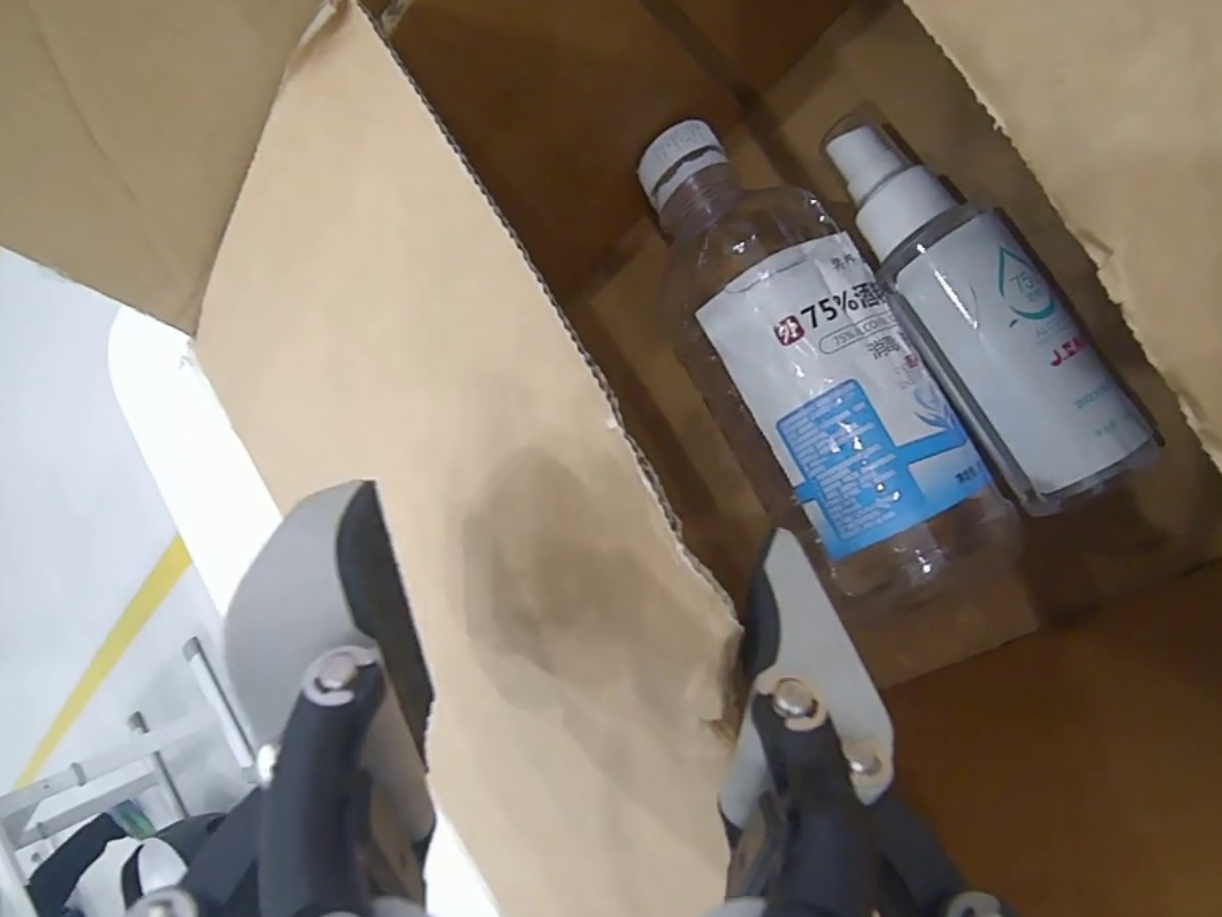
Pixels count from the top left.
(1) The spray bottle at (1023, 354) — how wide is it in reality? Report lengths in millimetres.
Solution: Looks like 42 millimetres.
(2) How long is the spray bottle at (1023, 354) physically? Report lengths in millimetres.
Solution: Somewhere around 138 millimetres.
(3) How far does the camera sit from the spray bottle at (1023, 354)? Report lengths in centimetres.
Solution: It's about 17.8 centimetres away.
